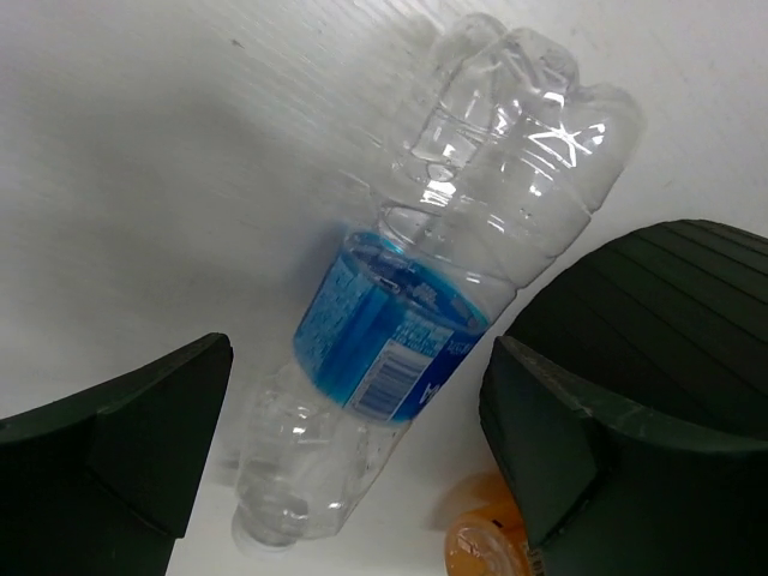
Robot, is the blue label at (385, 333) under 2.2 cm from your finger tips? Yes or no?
Yes.
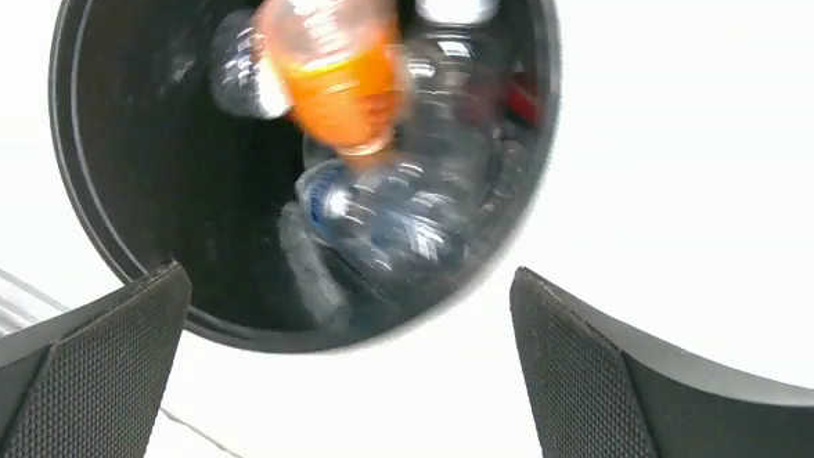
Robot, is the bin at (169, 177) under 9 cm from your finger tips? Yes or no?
No.
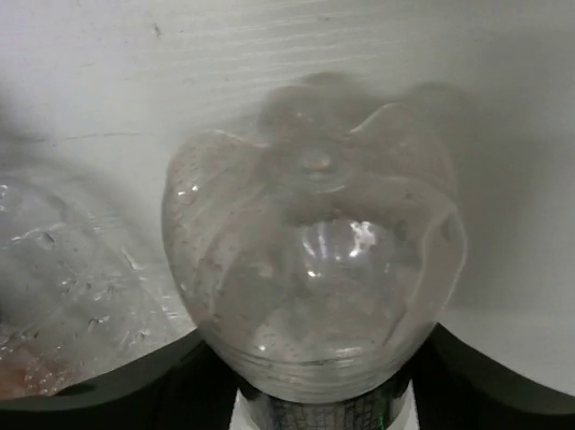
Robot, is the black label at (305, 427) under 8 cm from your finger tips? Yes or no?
Yes.
